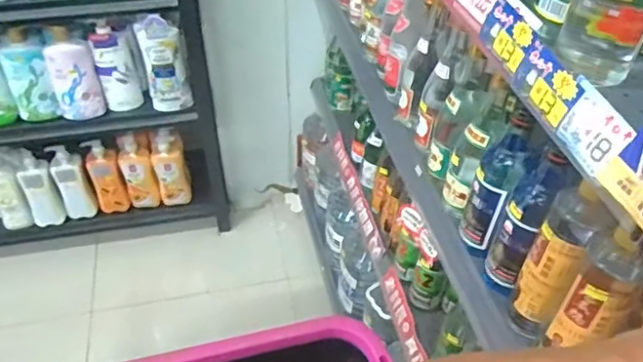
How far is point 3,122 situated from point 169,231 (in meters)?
0.60

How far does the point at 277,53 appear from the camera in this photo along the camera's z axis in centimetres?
164.9

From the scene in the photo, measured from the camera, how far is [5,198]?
65.86 inches

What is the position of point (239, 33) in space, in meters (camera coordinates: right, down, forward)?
(-0.225, -0.405, 1.558)

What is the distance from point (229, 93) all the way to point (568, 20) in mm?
1292

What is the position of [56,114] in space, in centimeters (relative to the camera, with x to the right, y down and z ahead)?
(-71.1, -17.7, 151.7)

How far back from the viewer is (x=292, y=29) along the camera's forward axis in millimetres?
1608

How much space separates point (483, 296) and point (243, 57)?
1.09m

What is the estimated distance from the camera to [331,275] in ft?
5.26

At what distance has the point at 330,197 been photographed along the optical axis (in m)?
1.54

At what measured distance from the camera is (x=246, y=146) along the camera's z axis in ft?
6.04

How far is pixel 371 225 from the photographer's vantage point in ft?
4.23

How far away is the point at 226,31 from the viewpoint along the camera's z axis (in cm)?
153.5

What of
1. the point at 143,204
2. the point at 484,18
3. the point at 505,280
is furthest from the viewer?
the point at 143,204

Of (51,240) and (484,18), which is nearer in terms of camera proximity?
(484,18)

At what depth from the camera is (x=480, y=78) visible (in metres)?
0.79

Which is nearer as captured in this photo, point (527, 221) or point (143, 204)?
point (527, 221)

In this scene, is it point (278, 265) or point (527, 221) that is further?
point (278, 265)

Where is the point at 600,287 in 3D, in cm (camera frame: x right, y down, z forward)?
(27.1, 10.3, 54.3)

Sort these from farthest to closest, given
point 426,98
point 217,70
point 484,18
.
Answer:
point 217,70 → point 426,98 → point 484,18

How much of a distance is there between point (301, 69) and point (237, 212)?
1.785 ft

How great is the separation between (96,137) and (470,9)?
1283 millimetres

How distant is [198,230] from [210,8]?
2.503 feet
